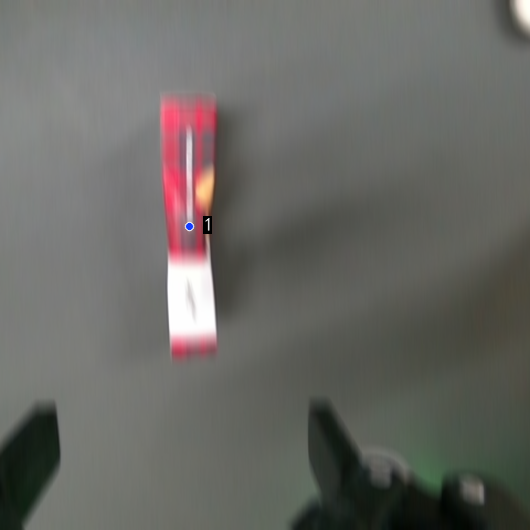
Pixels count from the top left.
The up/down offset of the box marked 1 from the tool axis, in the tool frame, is 57 millimetres up.
